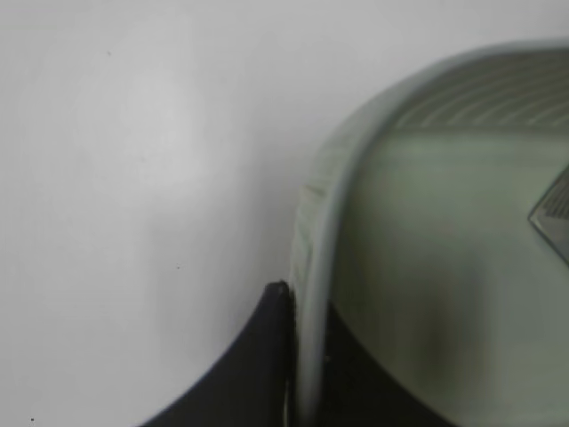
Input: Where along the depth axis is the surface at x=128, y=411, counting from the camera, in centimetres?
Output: 24.3 centimetres.
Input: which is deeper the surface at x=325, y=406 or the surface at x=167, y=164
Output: The surface at x=167, y=164.
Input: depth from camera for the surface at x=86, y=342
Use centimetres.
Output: 23.3 centimetres.
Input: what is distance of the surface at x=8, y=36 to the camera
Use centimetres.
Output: 20.5 centimetres.
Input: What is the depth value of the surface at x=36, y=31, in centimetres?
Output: 20.7 centimetres.
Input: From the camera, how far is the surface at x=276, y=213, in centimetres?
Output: 23.9 centimetres.
